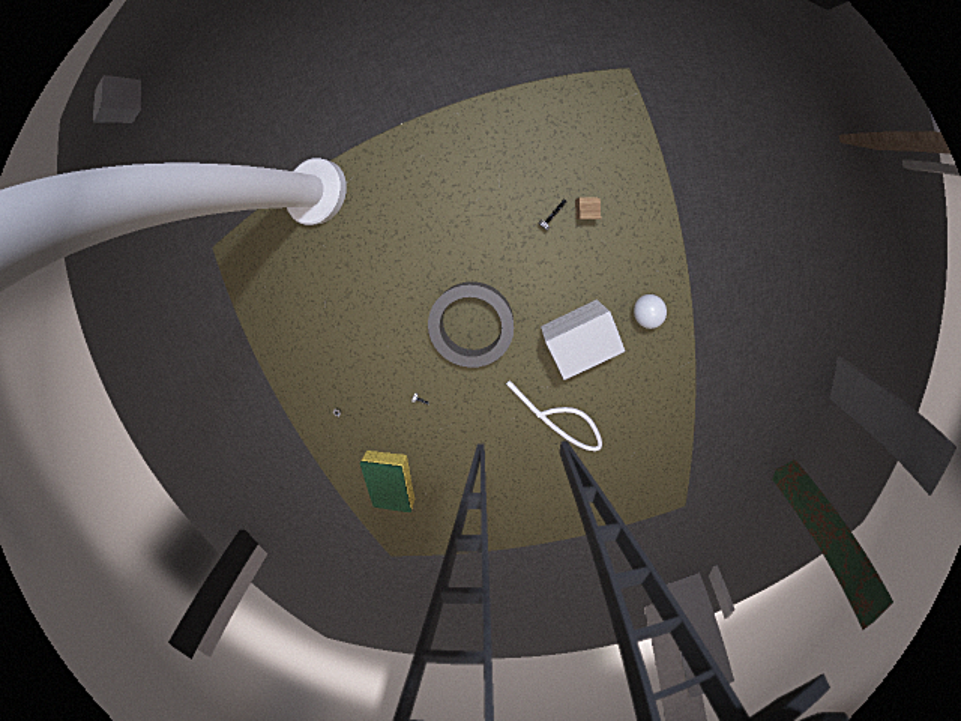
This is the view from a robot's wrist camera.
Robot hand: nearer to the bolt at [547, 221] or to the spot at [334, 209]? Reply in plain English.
closer: the bolt at [547, 221]
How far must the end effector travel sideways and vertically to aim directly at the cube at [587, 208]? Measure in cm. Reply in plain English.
The offset is 10 centimeters right and 12 centimeters up.
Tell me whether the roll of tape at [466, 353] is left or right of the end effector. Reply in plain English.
It's left for the roll of tape at [466, 353].
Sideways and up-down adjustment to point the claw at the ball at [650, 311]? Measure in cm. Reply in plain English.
Move 19 centimeters right and 1 centimeter up.
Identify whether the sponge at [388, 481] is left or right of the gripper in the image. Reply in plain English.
It's left for the sponge at [388, 481].
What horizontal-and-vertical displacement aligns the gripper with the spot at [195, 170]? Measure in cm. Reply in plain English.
22 centimeters left and 16 centimeters up to line up with the spot at [195, 170].
